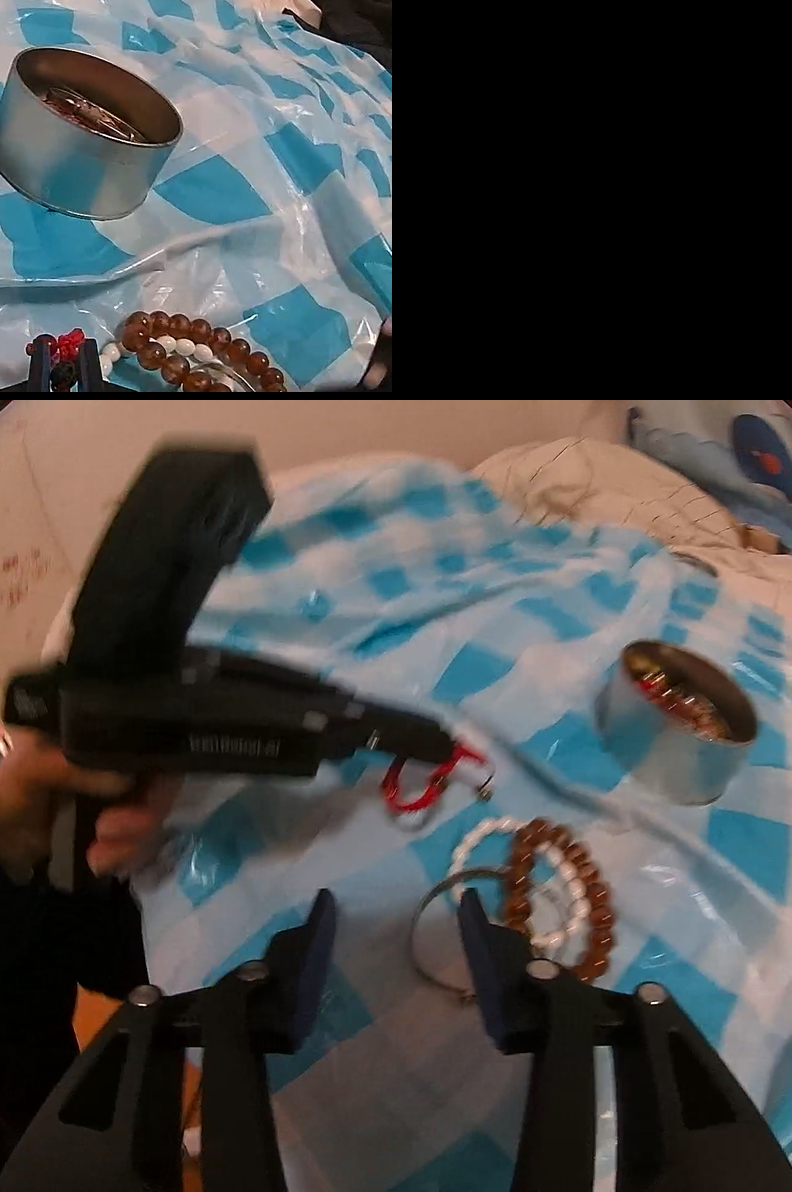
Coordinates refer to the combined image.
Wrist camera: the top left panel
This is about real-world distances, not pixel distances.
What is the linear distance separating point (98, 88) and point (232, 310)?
0.512 feet

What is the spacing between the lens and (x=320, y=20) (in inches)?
38.15

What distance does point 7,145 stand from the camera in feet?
0.658

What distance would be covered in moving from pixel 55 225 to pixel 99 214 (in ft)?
0.090

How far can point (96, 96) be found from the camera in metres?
0.269

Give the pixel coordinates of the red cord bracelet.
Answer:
[66, 350]

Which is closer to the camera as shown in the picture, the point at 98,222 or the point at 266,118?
the point at 98,222

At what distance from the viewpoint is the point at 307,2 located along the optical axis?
1011 millimetres

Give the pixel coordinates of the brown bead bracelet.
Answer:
(210, 364)

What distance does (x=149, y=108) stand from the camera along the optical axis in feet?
0.874

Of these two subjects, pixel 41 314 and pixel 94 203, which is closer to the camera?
pixel 41 314

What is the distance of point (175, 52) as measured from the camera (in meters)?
0.423

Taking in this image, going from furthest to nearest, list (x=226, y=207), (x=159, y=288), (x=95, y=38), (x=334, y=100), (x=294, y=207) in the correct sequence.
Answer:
(x=334, y=100) > (x=95, y=38) > (x=294, y=207) > (x=226, y=207) > (x=159, y=288)

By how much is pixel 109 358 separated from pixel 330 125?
1.072ft

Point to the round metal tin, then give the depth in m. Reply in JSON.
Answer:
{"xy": [85, 144], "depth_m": 0.190}

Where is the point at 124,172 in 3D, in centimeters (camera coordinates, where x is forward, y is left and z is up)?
(20.9, 3.4, 1.1)

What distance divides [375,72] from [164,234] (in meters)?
0.769

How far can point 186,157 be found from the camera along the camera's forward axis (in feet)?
0.951

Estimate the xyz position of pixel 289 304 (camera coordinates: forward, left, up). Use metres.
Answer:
(0.250, -0.057, -0.061)

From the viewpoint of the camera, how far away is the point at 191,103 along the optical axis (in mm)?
327
